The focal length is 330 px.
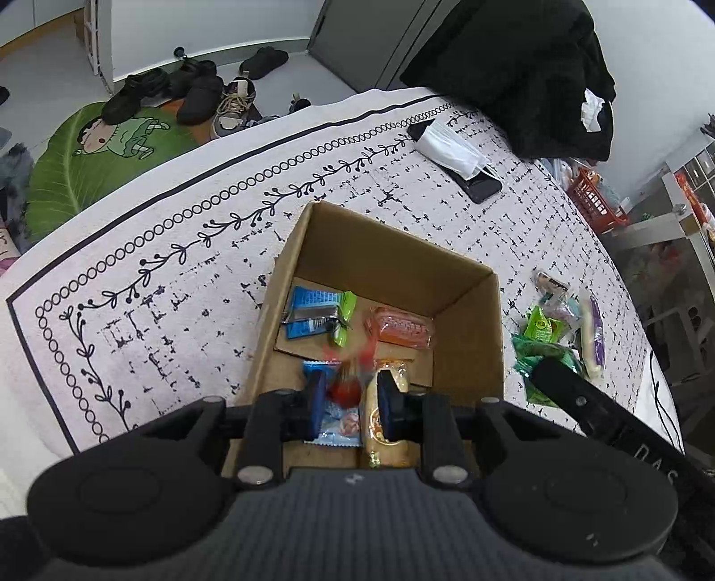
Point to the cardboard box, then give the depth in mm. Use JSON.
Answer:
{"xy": [468, 339], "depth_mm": 259}

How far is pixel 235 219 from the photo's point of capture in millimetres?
301

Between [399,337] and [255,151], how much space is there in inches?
9.81

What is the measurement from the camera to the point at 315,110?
1.267 ft

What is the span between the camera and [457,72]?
466 mm

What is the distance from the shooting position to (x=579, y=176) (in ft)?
1.766

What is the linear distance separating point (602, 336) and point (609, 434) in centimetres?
38.1

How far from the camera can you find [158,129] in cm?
82.2

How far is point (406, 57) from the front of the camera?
1020 mm

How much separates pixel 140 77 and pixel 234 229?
1013mm

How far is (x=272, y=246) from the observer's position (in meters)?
0.307

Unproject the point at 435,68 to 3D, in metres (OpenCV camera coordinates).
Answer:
(0.151, -0.426, 0.495)

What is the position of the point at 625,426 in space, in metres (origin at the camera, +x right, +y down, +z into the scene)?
(0.094, 0.044, 0.079)

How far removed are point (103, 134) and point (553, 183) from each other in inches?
48.85

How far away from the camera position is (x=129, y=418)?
206 mm

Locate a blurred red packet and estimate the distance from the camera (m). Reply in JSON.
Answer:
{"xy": [346, 384], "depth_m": 0.250}

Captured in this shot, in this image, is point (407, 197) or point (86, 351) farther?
point (407, 197)

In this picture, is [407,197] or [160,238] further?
[407,197]

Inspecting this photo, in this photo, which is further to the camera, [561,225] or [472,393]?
[561,225]
